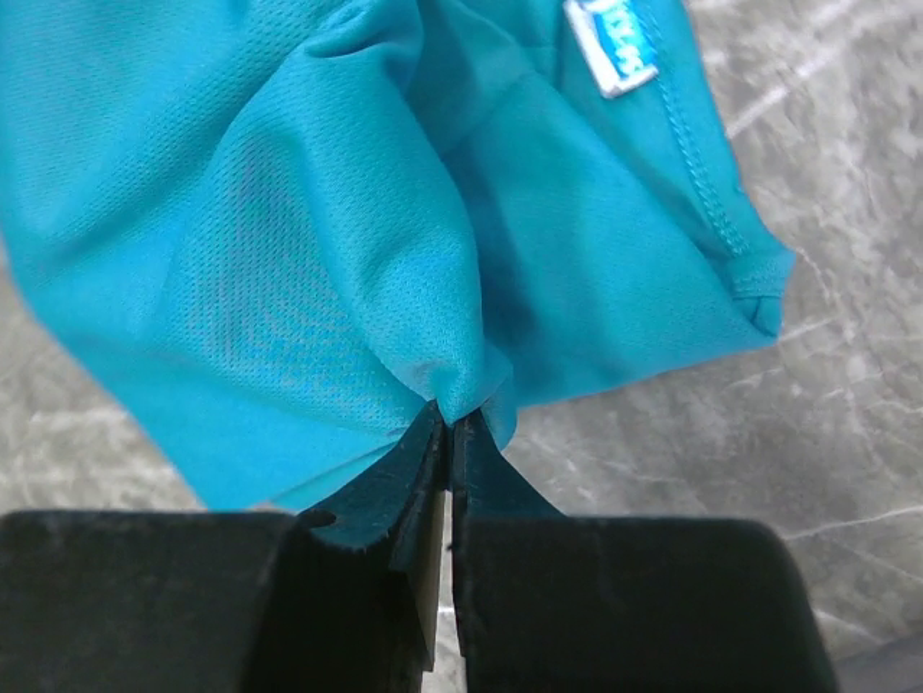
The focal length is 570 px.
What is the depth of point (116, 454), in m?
0.249
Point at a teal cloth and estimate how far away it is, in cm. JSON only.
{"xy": [299, 220], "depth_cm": 15.2}
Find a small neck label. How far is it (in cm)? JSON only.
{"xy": [616, 49], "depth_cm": 15.7}
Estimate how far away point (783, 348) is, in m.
0.183
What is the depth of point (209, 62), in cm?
15.3
